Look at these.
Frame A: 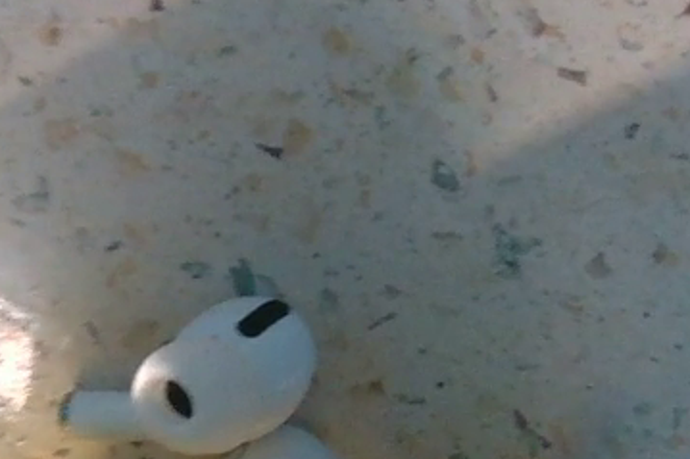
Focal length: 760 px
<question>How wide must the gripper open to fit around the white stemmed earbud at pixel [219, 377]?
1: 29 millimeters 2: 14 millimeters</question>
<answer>2: 14 millimeters</answer>
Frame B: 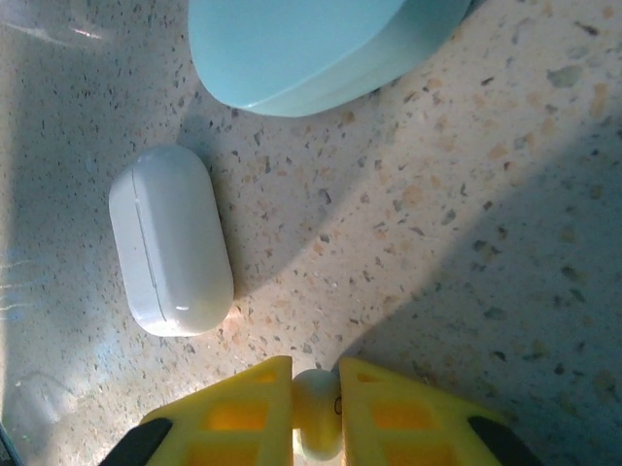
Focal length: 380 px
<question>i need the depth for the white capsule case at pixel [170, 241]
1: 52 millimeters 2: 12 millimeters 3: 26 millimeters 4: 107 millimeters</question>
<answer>4: 107 millimeters</answer>
